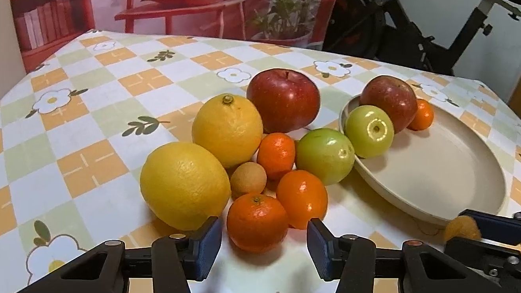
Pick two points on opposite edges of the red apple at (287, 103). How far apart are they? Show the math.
Real span ≈ 6.0 cm
Edges: (269, 69), (300, 127)
Apparent span = √((300 - 269)² + (127 - 69)²) = 66 px
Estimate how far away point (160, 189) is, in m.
0.17
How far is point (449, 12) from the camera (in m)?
1.10
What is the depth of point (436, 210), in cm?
22.5
